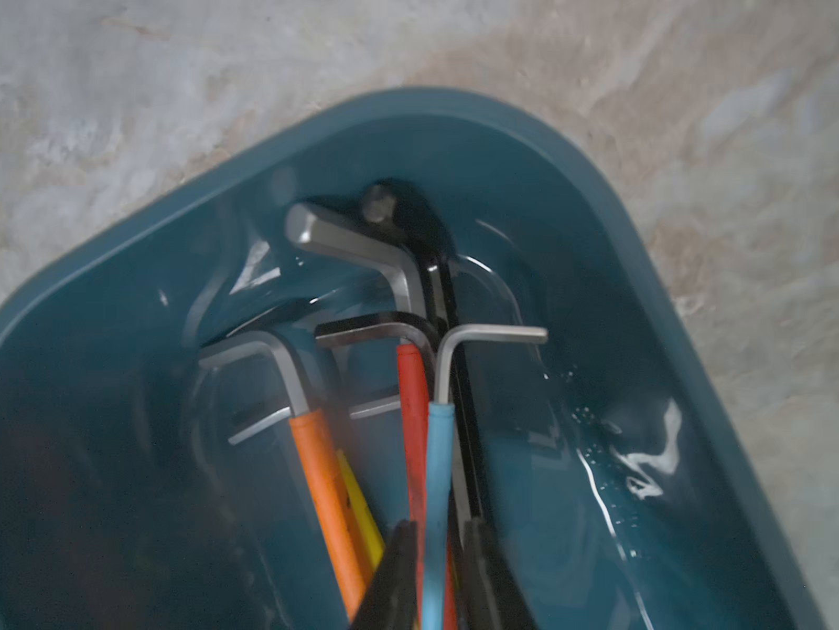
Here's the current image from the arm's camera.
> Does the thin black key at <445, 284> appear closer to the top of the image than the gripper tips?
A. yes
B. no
A. yes
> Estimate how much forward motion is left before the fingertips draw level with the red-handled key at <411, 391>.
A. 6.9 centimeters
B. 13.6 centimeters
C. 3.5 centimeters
C. 3.5 centimeters
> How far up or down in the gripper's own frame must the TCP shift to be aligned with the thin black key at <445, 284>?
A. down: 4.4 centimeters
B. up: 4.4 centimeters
B. up: 4.4 centimeters
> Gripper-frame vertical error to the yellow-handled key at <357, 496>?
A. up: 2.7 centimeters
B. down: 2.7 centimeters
B. down: 2.7 centimeters
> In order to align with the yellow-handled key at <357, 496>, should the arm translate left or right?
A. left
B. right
A. left
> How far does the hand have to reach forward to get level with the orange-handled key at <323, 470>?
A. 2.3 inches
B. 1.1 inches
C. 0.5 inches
B. 1.1 inches
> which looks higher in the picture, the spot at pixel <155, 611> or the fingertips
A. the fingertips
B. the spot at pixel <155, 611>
A. the fingertips
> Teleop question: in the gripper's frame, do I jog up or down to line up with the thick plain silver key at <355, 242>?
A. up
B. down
A. up
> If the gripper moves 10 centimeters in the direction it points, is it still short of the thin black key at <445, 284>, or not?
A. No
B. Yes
A. No
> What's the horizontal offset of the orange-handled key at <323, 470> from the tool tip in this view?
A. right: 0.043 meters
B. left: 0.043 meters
B. left: 0.043 meters
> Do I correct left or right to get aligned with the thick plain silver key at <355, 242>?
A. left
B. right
A. left
